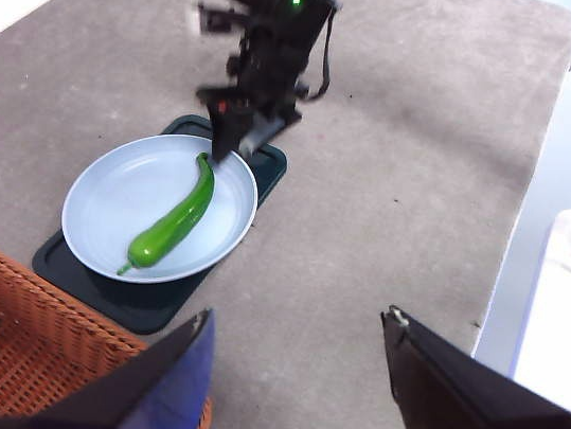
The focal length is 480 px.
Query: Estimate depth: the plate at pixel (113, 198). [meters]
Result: 0.547 meters.
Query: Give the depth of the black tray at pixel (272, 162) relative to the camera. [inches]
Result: 22.9 inches.
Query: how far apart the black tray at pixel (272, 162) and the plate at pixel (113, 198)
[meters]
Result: 0.186 meters.
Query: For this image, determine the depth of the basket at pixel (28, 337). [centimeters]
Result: 44.6 centimeters.
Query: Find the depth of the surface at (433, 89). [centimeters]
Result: 66.7 centimeters.
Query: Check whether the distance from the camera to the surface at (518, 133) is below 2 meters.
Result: Yes.
